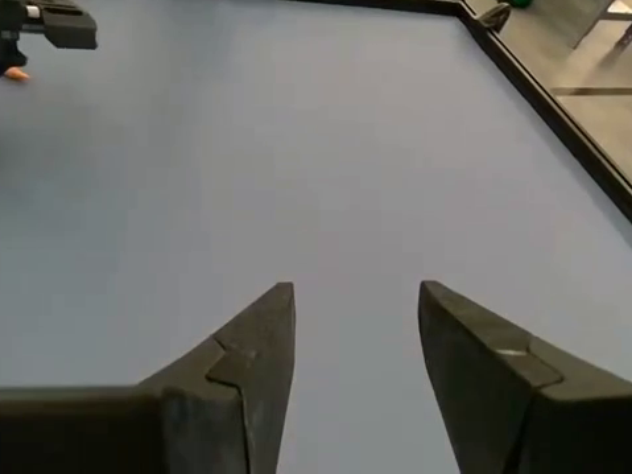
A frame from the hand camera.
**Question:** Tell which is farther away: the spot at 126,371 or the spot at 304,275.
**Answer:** The spot at 304,275.

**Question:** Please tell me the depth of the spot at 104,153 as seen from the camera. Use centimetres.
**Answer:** 30.9 cm.

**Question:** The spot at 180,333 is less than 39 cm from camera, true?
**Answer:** Yes.

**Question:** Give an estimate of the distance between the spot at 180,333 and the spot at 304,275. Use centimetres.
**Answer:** 8.8 cm.

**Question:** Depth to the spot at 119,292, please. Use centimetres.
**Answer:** 25.2 cm.

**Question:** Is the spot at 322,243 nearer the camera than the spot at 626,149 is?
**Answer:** Yes.

